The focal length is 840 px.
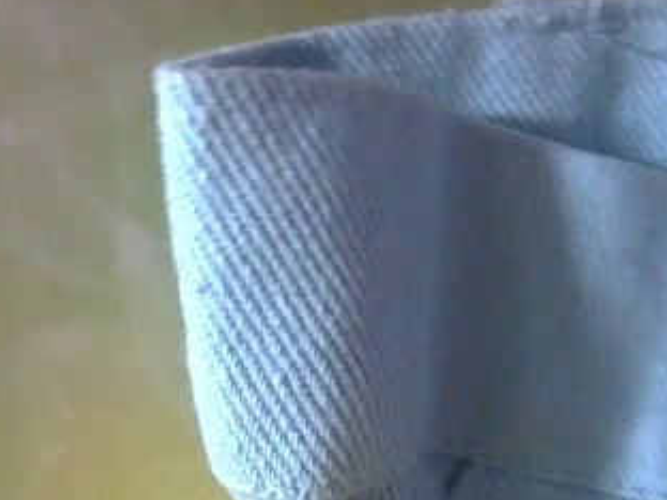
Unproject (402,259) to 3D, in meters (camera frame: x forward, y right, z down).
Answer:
(0.090, 0.007, 0.001)

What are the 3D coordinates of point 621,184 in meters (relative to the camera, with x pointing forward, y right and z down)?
(0.104, 0.035, -0.008)

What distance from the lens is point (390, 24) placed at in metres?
0.092

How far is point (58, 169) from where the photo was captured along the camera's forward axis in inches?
3.33

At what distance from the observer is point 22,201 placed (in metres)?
0.084

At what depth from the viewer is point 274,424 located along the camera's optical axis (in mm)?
82

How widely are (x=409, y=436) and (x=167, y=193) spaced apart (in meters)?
0.039

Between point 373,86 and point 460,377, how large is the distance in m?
0.041

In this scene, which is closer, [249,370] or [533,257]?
[249,370]

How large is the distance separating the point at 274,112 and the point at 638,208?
0.052 metres

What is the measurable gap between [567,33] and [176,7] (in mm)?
46

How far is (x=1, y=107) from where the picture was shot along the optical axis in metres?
0.081

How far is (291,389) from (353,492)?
14mm

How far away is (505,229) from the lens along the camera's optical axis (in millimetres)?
104

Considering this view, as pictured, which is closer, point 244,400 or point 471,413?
point 244,400

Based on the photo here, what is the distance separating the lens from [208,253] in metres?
0.080

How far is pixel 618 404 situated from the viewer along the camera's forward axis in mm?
110

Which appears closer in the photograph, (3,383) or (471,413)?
(3,383)

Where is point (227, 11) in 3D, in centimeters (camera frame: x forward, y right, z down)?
(8.9, -1.1, -2.5)

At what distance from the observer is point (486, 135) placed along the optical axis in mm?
99
